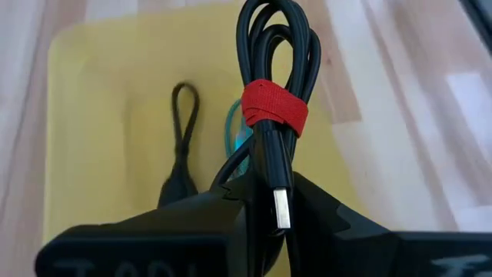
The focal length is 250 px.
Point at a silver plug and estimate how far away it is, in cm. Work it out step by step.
Location: (280, 209)
Edges: (279, 189), (284, 228)
Apparent size = sqrt((284 - 279)^2 + (228 - 189)^2) = 39 px
True size ≈ 1.3 cm
Depth = focal length * true size / apparent size = 250 * 1.3 / 39 = 8.3 cm
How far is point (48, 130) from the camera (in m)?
0.175
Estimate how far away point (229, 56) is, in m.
0.207
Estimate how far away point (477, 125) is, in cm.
19.8
